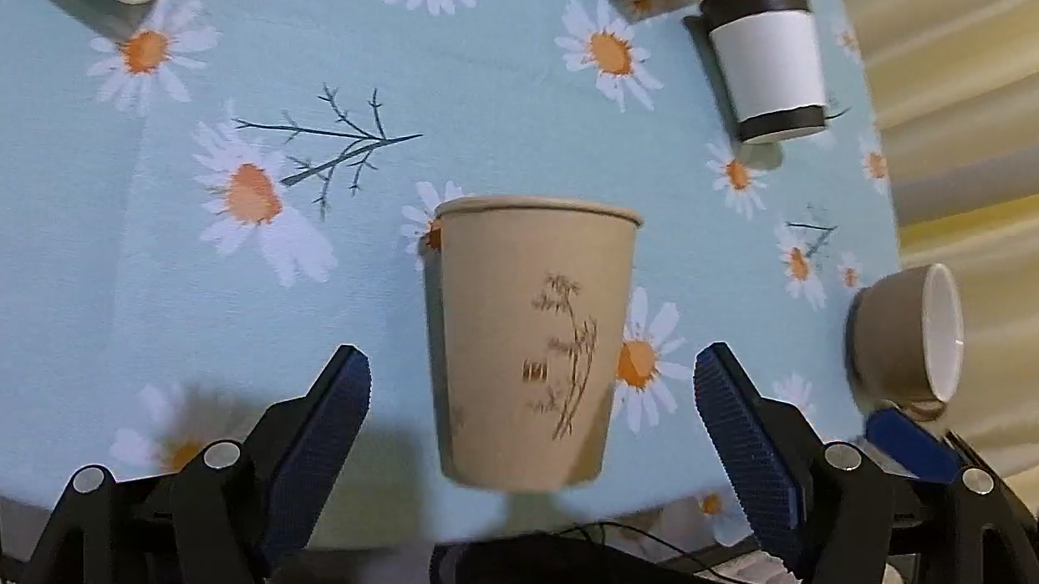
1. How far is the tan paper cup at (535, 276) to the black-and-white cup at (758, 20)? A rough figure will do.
roughly 21 centimeters
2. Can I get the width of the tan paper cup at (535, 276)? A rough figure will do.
roughly 5 centimeters
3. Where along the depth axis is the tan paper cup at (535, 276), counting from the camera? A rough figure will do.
roughly 14 centimeters
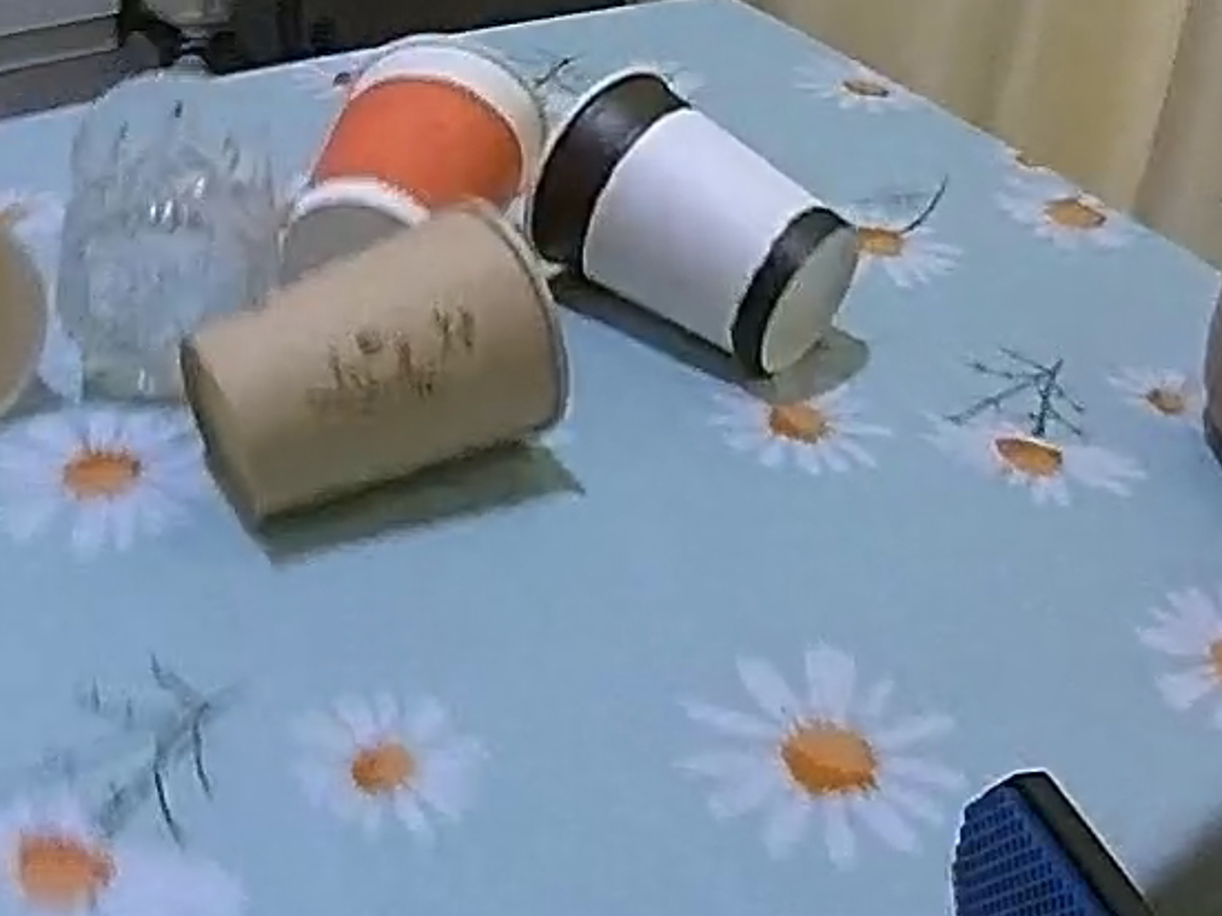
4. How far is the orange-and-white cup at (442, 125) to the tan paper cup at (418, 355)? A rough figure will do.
roughly 12 centimeters
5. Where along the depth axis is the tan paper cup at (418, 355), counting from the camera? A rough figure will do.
roughly 35 centimeters
